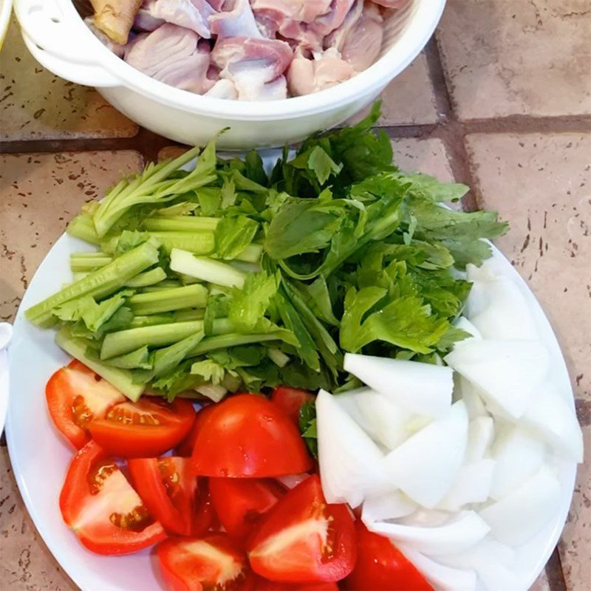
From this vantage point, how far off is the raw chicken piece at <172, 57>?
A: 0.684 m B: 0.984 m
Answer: A
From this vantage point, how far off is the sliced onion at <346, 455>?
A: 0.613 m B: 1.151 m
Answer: A
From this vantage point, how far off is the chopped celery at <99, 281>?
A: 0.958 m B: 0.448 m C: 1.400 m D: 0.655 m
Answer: D
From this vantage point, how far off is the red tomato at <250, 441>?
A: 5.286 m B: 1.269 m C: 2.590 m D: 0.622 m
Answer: D
